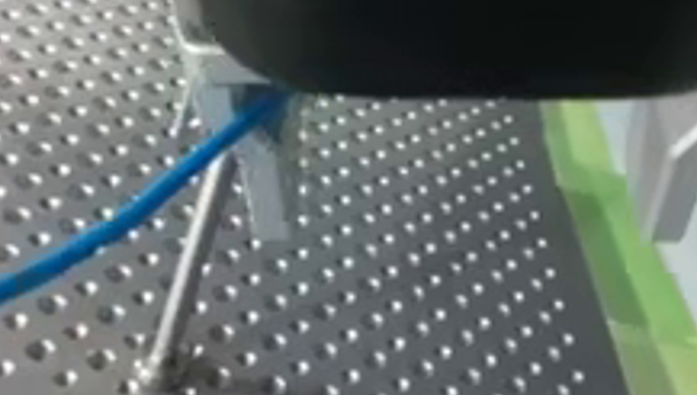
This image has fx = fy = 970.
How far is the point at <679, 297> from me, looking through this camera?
Roughly 46.9 centimeters.
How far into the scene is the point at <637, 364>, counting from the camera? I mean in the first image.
Roughly 42.4 centimeters.
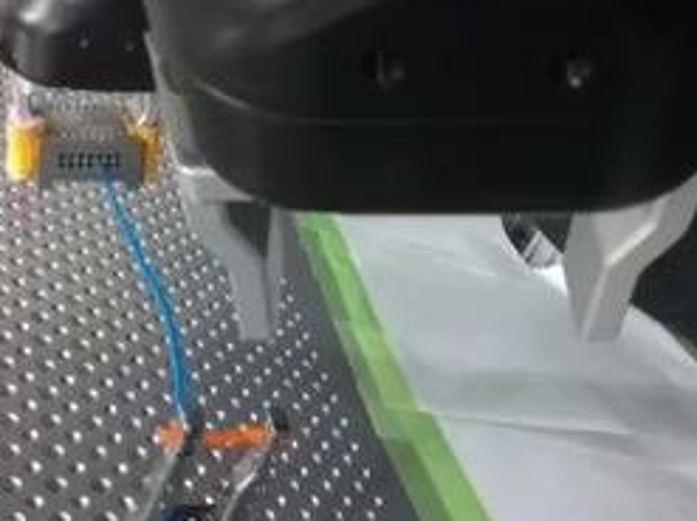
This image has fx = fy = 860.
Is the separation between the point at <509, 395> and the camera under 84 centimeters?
Yes.
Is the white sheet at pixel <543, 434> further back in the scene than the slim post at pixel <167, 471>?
Yes.
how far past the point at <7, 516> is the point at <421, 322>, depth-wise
Roughly 29.2 centimeters.
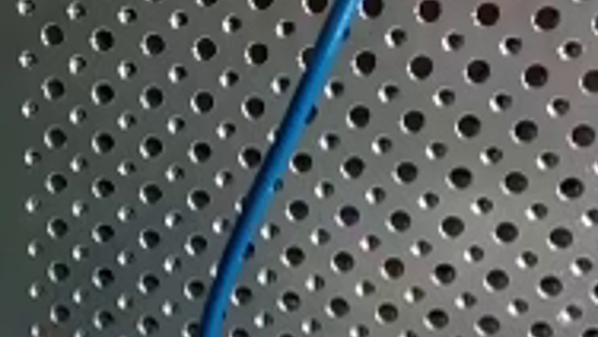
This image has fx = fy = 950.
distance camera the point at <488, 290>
Roughly 38.5 centimeters.
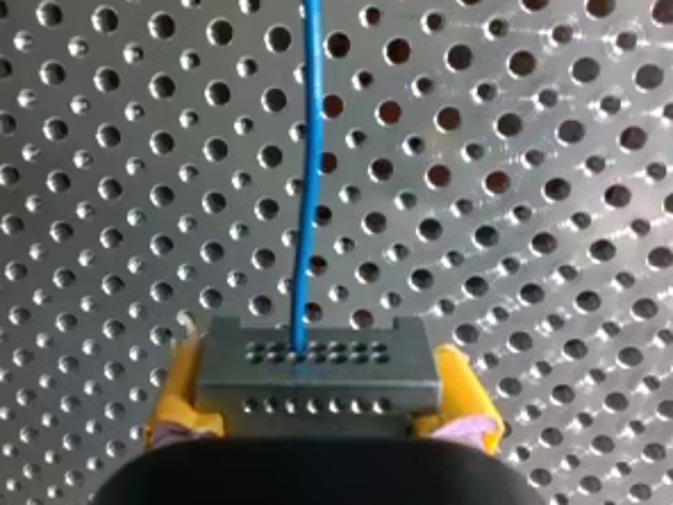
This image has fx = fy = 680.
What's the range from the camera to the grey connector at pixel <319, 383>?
Roughly 11.2 centimeters.
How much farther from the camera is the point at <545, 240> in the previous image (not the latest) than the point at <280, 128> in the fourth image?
13.3 centimeters.
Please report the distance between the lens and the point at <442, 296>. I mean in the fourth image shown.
Roughly 26.0 centimeters.
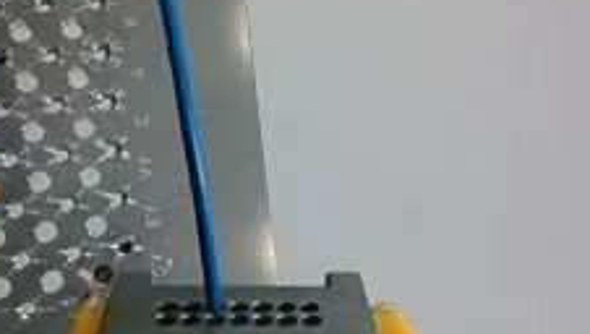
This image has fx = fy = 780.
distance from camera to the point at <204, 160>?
Roughly 32.3 centimeters.
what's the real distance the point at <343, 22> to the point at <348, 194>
Roughly 7.8 centimeters.
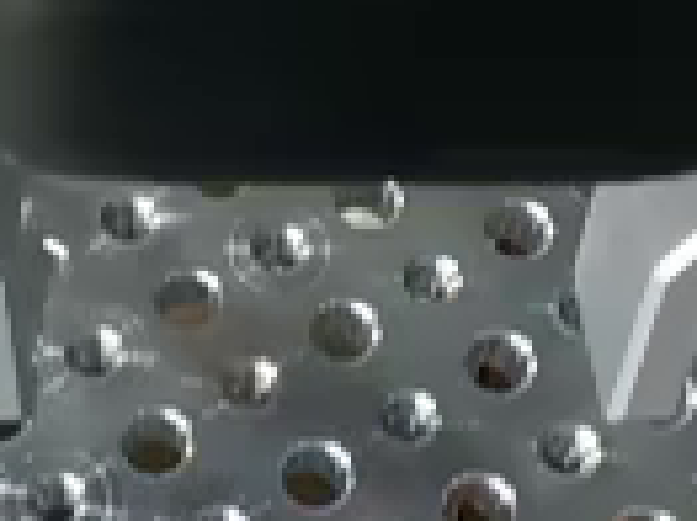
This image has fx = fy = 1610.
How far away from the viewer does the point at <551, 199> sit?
Roughly 21.7 centimeters.
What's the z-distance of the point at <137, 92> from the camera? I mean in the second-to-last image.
Roughly 31.8 centimeters.
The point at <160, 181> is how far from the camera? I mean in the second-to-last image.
Roughly 31.7 centimeters.
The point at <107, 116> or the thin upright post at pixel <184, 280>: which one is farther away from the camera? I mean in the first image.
The point at <107, 116>.
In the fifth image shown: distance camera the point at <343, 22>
Roughly 36.4 centimeters.
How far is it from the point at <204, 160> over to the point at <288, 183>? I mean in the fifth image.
Roughly 4.8 centimeters.
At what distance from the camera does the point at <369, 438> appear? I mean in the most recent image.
Roughly 20.0 centimeters.
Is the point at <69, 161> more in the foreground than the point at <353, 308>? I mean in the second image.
Yes.
